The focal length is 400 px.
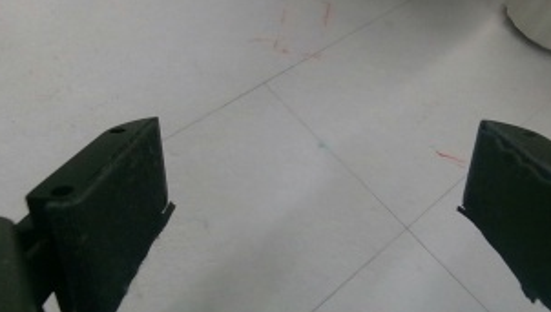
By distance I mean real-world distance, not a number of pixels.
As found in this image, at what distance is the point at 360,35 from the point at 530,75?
89 millimetres

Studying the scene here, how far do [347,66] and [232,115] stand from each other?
2.51 inches

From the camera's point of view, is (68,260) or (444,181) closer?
(68,260)

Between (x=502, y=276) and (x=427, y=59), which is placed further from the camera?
(x=427, y=59)

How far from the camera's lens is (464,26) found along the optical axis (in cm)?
21.7

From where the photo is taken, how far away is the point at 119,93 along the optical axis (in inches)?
7.13

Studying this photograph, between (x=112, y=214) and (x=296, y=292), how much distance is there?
3.17 inches

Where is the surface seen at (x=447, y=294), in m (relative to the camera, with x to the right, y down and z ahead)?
(0.063, 0.051, 0.140)

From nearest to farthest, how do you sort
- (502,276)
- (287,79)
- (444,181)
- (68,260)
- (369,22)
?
(68,260) < (502,276) < (444,181) < (287,79) < (369,22)

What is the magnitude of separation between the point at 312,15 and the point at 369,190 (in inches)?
4.16

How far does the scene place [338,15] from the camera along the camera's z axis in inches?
8.50

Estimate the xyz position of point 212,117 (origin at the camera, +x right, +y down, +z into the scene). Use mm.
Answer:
(-28, -17, 177)

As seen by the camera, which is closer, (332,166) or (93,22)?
(332,166)

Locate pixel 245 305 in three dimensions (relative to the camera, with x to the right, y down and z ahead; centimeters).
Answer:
(-1.0, 5.2, 13.5)

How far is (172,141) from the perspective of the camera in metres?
0.170

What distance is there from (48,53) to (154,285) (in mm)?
125

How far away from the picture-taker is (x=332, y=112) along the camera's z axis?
18.2 centimetres

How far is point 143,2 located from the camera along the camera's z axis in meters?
0.214

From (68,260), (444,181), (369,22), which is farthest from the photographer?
(369,22)

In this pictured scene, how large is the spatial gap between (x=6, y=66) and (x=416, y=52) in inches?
7.73

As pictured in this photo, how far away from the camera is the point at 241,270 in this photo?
141 millimetres

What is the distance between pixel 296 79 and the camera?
0.627 ft

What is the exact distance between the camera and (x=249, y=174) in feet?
0.535
